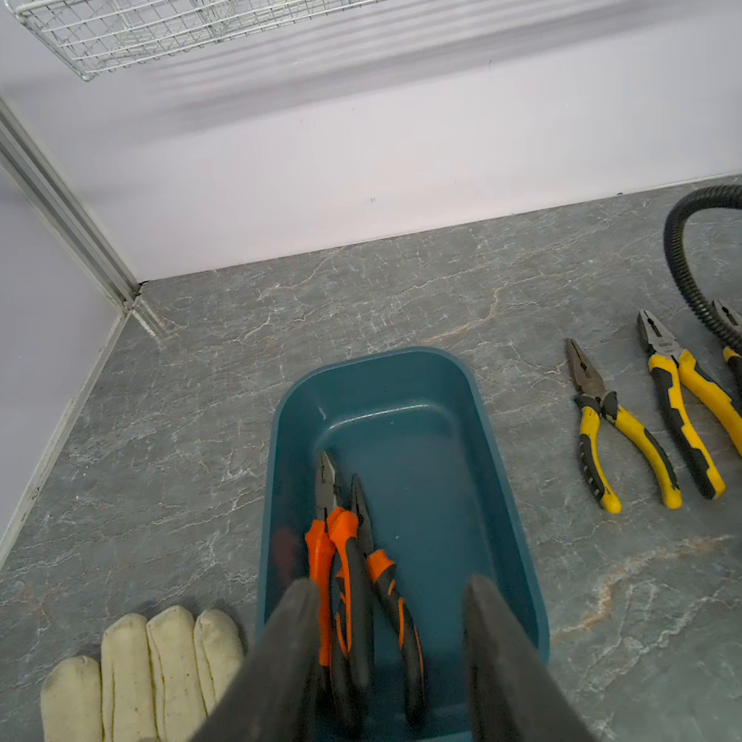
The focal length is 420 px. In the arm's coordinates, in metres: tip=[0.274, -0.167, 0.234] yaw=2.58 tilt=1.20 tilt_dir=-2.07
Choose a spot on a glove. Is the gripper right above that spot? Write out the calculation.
Glove: at (142, 697)
Where the gripper would land: (436, 704)
Gap right in the image ≈ -0.196 m
Gap up in the image ≈ 0.005 m
Image right, in the arm's axes = (cos(yaw), sin(yaw)) = (cos(2.58), sin(2.58)) = (-0.846, 0.533)
Image up, in the arm's axes = (-sin(yaw), cos(yaw)) = (-0.533, -0.846)
Move = gap right × image right + gap up × image up = -0.196 × (-0.846, 0.533) + 0.005 × (-0.533, -0.846) = (0.163, -0.109) m
New position = tip + move = (0.274, -0.167) + (0.163, -0.109) = (0.437, -0.276) m
Distance to move = √(0.163² + (-0.109)²) = 0.196 m
Lined up (within 0.02 m)? 0.196 ≥ 0.02, so no
